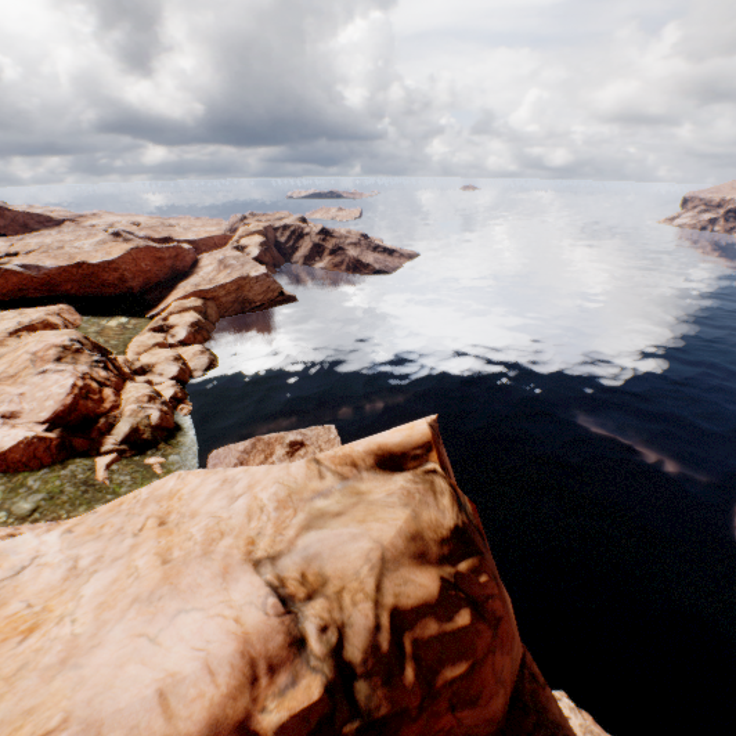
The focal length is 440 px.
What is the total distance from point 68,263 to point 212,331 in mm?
27077

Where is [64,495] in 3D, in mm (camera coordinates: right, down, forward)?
(-24489, 10277, 35258)

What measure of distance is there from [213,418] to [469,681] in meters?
45.2

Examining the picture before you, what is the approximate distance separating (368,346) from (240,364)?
1979 cm

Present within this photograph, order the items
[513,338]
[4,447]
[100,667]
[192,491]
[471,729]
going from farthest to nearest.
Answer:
[513,338], [4,447], [192,491], [471,729], [100,667]

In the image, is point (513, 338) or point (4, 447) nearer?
point (4, 447)

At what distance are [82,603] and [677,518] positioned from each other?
44.2 metres

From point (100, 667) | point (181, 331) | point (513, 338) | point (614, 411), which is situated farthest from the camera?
point (513, 338)

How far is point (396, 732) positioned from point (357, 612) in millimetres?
2221

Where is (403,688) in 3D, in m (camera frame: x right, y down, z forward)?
(0.71, 6.61, 9.44)

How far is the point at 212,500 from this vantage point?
40.2 feet

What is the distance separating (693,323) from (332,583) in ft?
302

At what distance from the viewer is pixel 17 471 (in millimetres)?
36256

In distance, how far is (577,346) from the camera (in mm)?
70472

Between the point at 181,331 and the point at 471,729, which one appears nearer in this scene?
the point at 471,729

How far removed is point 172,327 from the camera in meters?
67.6

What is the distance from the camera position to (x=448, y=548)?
40.7ft

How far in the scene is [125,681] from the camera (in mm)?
7766

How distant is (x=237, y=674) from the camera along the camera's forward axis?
27.1ft

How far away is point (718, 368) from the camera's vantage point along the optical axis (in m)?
64.2

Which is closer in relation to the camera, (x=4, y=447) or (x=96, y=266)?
(x=4, y=447)

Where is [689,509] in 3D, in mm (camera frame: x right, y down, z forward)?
(27682, 12184, 39645)

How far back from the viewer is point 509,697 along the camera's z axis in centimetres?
1213
